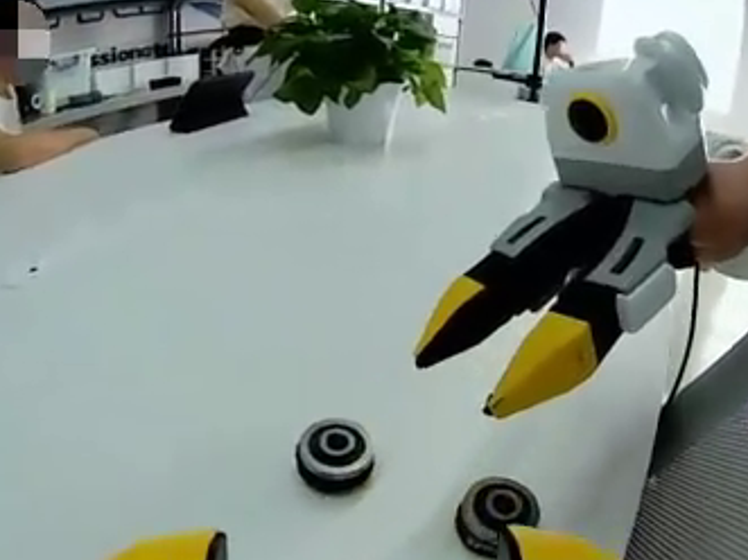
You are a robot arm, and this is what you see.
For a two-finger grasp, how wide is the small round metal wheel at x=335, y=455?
Edge to edge, the small round metal wheel at x=335, y=455 spans 1.6 inches.
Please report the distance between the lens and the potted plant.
The depth of the potted plant is 29.0 inches.
